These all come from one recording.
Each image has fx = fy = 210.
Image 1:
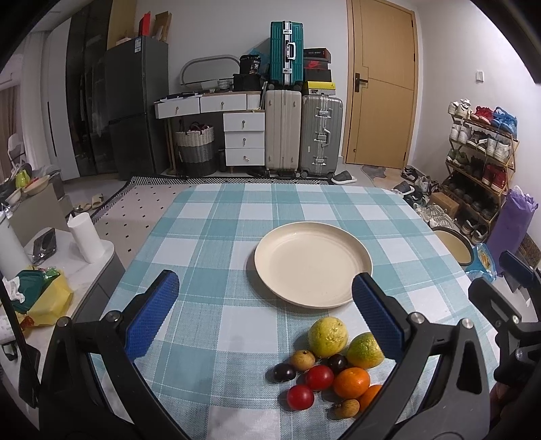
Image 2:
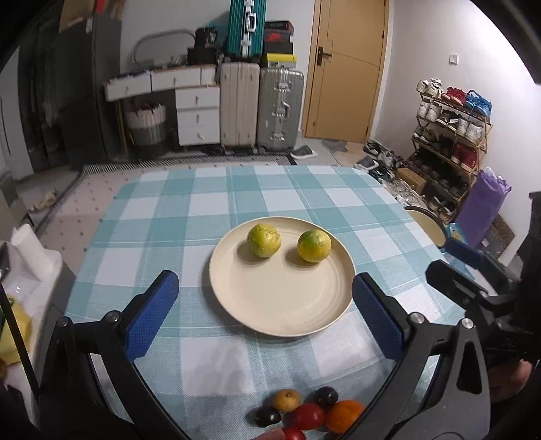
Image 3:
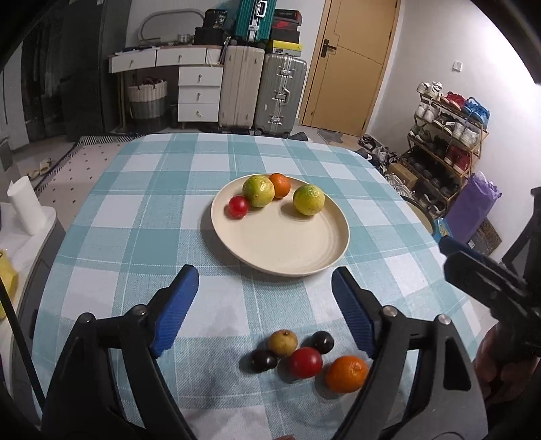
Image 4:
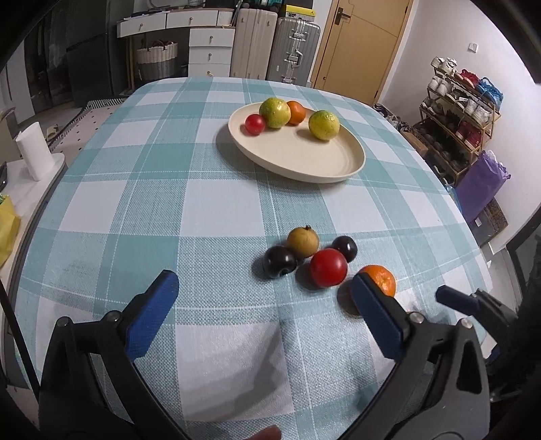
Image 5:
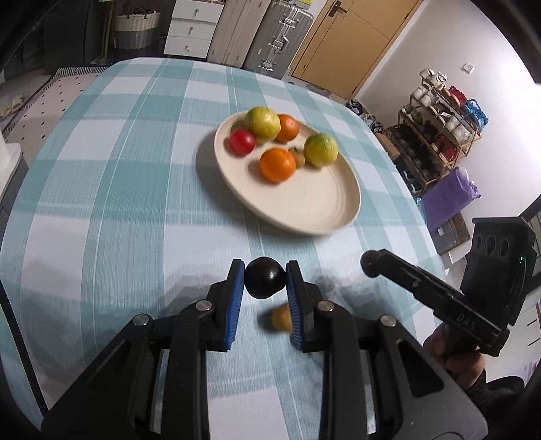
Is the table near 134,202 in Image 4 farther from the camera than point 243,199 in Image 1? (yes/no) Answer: No
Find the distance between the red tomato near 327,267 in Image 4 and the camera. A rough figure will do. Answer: 0.15 meters
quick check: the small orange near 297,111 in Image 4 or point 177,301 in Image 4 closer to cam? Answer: Point 177,301 in Image 4
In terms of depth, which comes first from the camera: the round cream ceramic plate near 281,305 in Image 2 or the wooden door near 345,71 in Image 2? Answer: The round cream ceramic plate
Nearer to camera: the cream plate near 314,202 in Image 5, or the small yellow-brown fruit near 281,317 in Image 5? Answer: The small yellow-brown fruit
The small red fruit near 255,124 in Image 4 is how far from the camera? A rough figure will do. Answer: 0.27 meters
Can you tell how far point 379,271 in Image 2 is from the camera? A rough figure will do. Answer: 0.30 meters
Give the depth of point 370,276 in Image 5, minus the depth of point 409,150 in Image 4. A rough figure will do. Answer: -0.24 meters
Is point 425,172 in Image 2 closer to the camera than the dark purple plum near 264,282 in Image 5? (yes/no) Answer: No
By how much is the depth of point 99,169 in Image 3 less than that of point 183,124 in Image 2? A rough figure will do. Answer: 0.44 meters
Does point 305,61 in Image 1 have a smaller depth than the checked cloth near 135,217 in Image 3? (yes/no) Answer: No
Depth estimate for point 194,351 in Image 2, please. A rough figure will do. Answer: 0.19 meters
